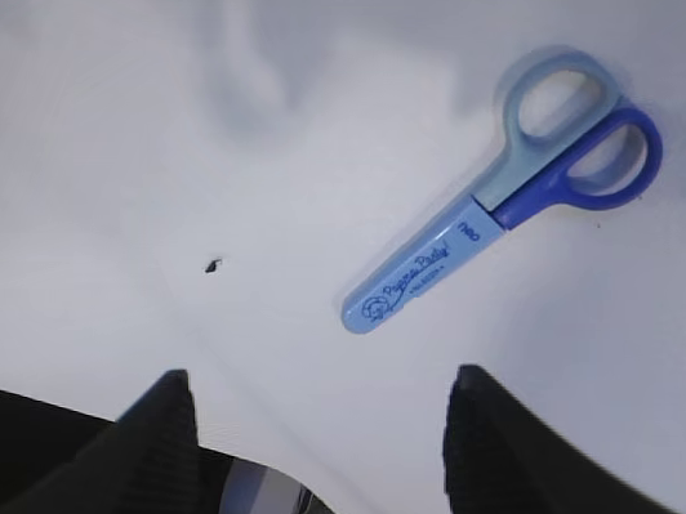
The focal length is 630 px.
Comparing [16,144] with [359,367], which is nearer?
[16,144]

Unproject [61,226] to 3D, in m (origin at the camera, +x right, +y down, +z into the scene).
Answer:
(-0.106, -0.012, 0.236)

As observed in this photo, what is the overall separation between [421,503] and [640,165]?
0.549ft

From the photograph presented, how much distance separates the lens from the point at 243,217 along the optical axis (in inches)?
8.98

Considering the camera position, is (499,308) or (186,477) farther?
(499,308)

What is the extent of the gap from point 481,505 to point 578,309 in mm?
148

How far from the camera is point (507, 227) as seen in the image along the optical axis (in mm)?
213

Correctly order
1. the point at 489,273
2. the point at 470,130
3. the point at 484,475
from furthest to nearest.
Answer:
the point at 489,273, the point at 470,130, the point at 484,475

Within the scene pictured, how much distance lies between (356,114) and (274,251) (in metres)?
0.060

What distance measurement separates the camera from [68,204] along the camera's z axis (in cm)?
23.2

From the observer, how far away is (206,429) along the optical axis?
0.898 feet

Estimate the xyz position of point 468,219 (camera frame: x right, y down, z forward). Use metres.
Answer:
(0.042, -0.012, 0.212)

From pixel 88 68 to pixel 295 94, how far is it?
2.75 inches

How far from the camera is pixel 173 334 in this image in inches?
9.98

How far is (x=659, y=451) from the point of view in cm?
25.7

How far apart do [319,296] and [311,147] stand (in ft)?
0.192

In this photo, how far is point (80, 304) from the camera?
0.824ft

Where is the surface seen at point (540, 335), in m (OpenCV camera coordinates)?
(0.074, 0.029, 0.239)

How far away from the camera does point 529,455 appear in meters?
0.086

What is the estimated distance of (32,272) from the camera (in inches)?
9.69

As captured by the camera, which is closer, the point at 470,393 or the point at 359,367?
the point at 470,393

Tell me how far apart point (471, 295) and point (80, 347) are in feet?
0.524

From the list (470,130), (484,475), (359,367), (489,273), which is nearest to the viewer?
(484,475)
